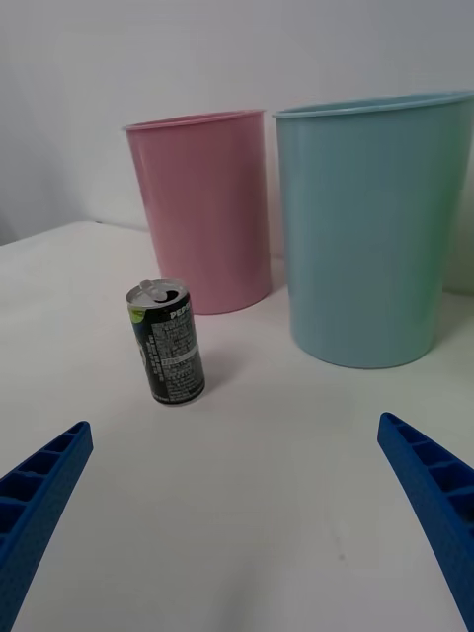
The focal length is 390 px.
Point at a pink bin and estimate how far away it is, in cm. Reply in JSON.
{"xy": [203, 207], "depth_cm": 42.5}
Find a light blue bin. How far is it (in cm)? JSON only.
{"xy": [375, 227], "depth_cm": 29.5}
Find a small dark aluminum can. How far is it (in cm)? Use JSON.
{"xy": [166, 341], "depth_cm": 31.7}
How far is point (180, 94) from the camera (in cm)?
61.6
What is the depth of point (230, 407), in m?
0.343
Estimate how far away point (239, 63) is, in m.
0.529
